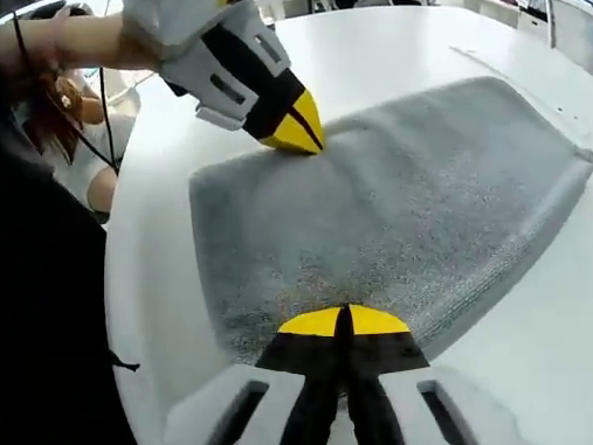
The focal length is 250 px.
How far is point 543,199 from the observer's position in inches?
4.47

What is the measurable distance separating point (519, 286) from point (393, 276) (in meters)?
0.09

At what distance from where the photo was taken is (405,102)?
0.622 ft

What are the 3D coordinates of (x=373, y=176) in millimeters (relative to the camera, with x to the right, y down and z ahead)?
(51, -30, 156)

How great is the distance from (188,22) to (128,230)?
19.5 centimetres

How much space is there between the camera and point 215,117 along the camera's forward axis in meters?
0.14

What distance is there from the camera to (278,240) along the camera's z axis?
0.488 ft

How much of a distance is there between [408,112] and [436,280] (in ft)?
0.48

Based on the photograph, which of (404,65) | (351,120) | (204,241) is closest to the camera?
(204,241)

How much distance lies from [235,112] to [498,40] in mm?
673

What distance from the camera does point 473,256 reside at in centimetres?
11.2

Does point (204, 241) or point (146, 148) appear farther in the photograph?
point (146, 148)

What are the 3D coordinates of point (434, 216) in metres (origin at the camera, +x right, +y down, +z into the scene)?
(0.081, -0.002, 0.131)

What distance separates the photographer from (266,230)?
155 mm

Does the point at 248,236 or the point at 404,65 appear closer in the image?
the point at 248,236

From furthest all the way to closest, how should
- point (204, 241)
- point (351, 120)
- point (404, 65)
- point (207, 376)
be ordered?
point (404, 65) > point (351, 120) > point (204, 241) > point (207, 376)

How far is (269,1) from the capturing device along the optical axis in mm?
1432

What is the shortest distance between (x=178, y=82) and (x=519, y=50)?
0.69 metres

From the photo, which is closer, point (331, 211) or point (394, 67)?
point (331, 211)

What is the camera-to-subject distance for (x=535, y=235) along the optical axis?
0.11 m

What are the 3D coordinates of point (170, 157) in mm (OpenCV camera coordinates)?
(-146, -69, 247)

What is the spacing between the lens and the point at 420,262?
4.71 inches

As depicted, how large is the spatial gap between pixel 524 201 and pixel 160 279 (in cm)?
27.2
